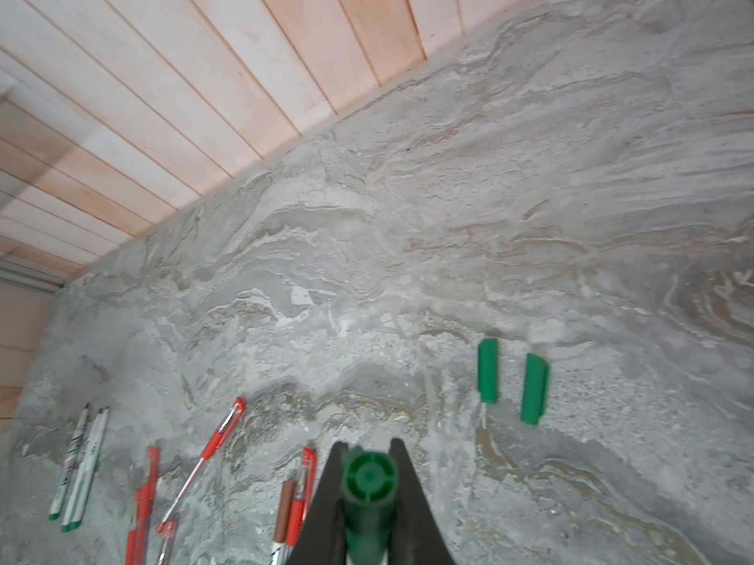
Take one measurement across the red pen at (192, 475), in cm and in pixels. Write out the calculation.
True span ≈ 15.7 cm
Edge pixels: (157, 528), (243, 401)
Span in the image = sqrt((243 - 157)^2 + (528 - 401)^2) = 153 px
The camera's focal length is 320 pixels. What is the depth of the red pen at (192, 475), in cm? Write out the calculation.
Depth = focal length * true span / span in the image = 320 * 15.7 / 153 = 32.8 cm
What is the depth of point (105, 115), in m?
0.44
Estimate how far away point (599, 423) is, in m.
0.20
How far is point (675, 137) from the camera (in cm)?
22.6
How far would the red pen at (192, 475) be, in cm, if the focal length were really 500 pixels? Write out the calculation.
Depth = focal length * true span / span in the image = 500 * 15.7 / 153 = 51.3 cm
